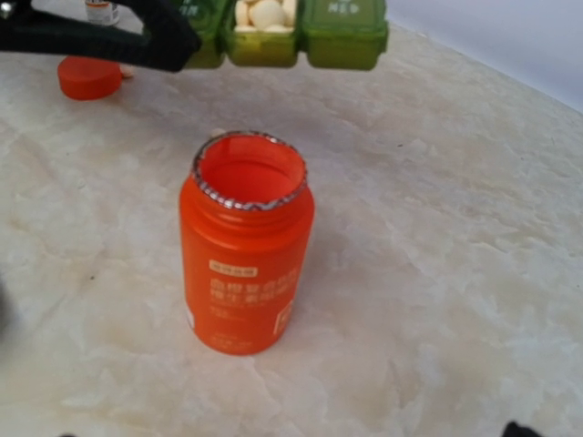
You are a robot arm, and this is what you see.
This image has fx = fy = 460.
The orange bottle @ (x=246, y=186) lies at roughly 18.4 cm from the camera.
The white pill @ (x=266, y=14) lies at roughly 15.7 cm from the camera.
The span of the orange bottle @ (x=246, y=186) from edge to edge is 4.7 cm.
